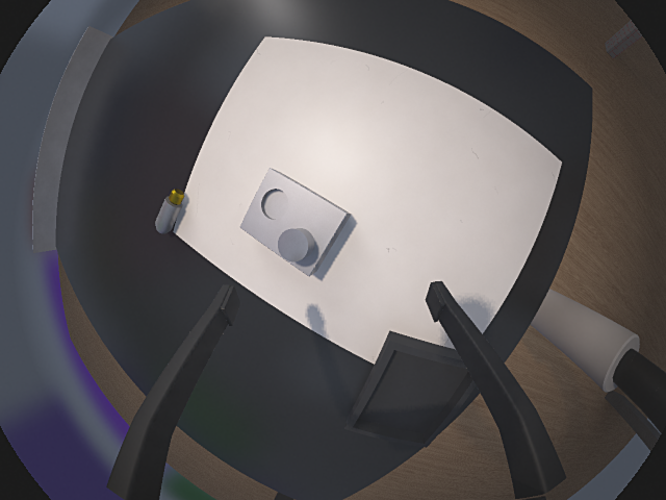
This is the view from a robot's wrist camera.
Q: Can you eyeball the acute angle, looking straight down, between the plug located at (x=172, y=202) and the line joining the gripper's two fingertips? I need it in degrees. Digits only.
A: 48
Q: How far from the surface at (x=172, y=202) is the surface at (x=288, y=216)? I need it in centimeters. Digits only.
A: 14.7
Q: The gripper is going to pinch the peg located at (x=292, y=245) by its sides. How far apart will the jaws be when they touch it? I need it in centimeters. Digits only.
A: 2.4
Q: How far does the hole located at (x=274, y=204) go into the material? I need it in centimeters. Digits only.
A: 0.5
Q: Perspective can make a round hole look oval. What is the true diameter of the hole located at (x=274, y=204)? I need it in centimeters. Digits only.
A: 2.5
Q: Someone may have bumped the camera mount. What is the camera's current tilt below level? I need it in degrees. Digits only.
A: 75
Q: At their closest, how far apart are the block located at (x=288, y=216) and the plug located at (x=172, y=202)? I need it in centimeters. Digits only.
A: 9.5
